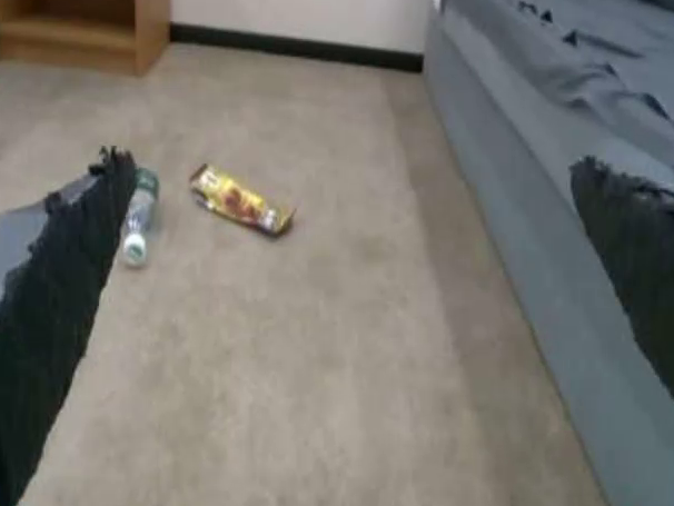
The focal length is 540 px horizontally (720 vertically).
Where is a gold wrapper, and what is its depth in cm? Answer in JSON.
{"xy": [214, 187], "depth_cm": 97.8}
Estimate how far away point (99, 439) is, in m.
0.565
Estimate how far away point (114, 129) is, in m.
1.174
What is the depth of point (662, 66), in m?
0.671
